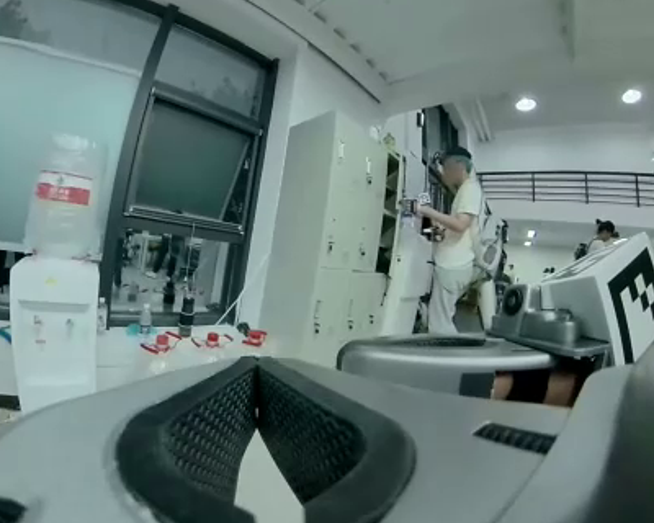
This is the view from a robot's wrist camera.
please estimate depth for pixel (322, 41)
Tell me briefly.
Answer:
Looking through the camera, pixel (322, 41) is about 171.2 cm away.
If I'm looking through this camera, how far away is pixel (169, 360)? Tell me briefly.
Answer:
Seen from the camera, pixel (169, 360) lies at a depth of 98.1 cm.
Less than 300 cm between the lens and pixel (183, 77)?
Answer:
Yes.
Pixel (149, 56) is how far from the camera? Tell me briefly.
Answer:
From where the picture was taken, pixel (149, 56) is about 97.3 cm away.
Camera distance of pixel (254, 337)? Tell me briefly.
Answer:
The distance between the lens and pixel (254, 337) is 139.5 cm.
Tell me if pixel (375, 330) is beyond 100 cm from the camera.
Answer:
Yes.
